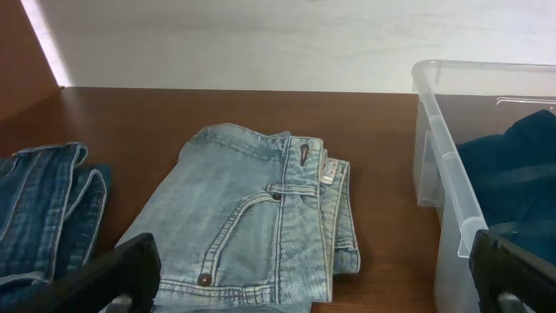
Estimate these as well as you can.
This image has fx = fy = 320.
[request] Is the light blue jeans near x=244, y=218 or the container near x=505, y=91 nearer my end effector?
[reply] The jaws are nearer to one of the light blue jeans near x=244, y=218 and the container, namely the light blue jeans.
